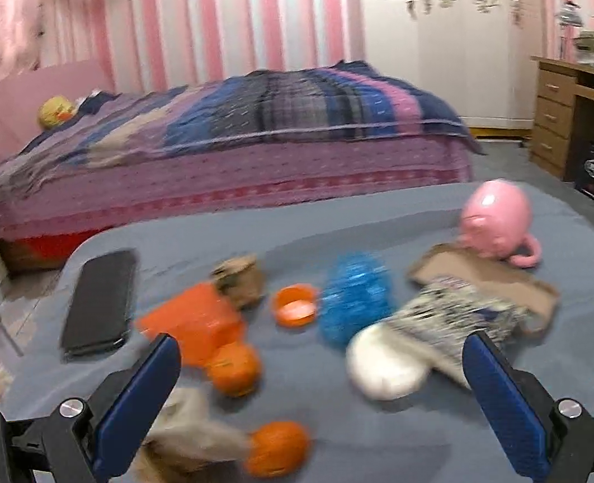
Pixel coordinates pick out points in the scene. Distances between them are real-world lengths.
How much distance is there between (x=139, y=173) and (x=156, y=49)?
86.64 inches

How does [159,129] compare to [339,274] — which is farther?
[159,129]

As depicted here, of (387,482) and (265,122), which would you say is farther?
(265,122)

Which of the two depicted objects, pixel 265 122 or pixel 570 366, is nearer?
pixel 570 366

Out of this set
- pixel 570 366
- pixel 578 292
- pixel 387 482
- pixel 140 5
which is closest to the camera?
pixel 387 482

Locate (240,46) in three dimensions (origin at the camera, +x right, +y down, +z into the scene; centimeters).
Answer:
(-50.4, -166.2, 260.5)

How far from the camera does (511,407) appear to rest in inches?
2.71

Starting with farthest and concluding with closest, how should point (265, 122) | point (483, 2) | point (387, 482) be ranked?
point (483, 2)
point (265, 122)
point (387, 482)

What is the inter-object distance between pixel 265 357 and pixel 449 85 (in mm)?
2602

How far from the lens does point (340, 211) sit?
1.493ft

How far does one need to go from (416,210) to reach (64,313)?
45.7cm

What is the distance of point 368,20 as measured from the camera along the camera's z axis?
1.995 metres

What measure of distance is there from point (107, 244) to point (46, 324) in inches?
6.05

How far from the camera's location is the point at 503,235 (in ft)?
1.009

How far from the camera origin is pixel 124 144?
107.6 centimetres

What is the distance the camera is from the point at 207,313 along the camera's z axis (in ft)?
0.902

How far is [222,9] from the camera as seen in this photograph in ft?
7.921

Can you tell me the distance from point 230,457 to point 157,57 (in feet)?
10.610

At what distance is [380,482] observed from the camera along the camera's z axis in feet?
0.565

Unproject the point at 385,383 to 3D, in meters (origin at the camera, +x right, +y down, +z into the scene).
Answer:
(0.061, 0.100, 0.223)

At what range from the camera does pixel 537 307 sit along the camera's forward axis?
26.3 centimetres

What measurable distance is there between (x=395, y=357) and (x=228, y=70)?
301.0 cm

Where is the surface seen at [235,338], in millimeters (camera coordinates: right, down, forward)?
(-52, 80, 276)
